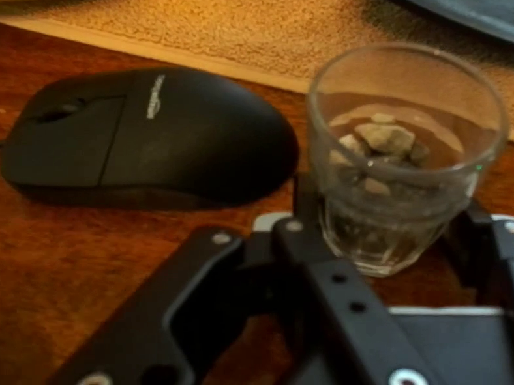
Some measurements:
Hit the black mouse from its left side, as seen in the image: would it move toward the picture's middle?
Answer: yes
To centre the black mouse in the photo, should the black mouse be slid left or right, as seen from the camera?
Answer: right
